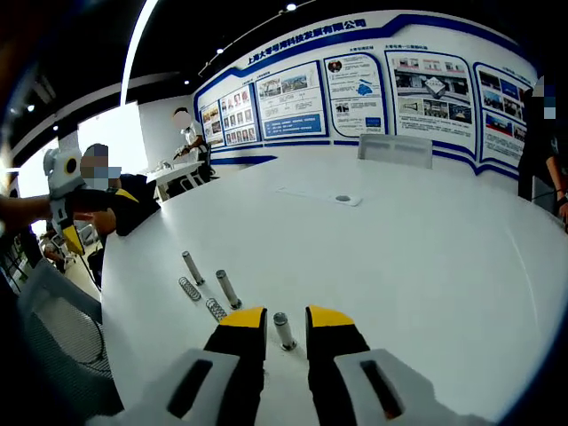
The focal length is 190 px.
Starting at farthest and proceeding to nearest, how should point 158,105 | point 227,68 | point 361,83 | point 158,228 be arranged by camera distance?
1. point 158,105
2. point 227,68
3. point 361,83
4. point 158,228

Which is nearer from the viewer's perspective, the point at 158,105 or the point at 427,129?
the point at 427,129

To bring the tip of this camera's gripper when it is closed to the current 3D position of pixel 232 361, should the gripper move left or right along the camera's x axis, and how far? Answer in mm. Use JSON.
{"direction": "left", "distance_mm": 23}

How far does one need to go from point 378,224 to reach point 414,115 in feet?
6.000

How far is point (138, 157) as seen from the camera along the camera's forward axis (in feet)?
10.027

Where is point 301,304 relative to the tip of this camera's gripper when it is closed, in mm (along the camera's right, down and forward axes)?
(13, 40, 83)

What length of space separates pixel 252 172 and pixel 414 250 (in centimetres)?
81.0

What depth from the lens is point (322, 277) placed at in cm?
24.5

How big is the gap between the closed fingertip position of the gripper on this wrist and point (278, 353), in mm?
78

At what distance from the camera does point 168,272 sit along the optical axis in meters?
0.284

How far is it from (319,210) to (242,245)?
193mm

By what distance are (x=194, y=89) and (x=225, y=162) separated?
7.553 feet

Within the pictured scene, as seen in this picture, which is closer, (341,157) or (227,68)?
(341,157)

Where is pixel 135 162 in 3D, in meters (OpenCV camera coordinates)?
(-3.382, -1.273, 3.017)

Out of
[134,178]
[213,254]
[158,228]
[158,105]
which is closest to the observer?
[213,254]

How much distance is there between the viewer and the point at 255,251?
12.52 inches

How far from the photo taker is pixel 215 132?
3622mm

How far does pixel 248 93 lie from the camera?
257.3 centimetres

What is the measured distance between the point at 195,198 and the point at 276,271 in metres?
0.541

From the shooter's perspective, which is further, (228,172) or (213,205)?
(228,172)

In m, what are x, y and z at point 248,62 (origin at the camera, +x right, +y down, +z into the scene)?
(-0.632, -2.605, 2.241)

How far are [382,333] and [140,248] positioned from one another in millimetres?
528

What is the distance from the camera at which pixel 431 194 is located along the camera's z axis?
44.2cm

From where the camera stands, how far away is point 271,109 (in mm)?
2467

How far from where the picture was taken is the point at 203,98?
3.384 meters

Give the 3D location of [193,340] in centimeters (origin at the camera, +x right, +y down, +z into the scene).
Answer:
(-10.9, 14.1, 16.6)

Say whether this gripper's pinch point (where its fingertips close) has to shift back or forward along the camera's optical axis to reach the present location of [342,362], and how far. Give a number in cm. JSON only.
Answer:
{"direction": "back", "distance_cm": 7.3}
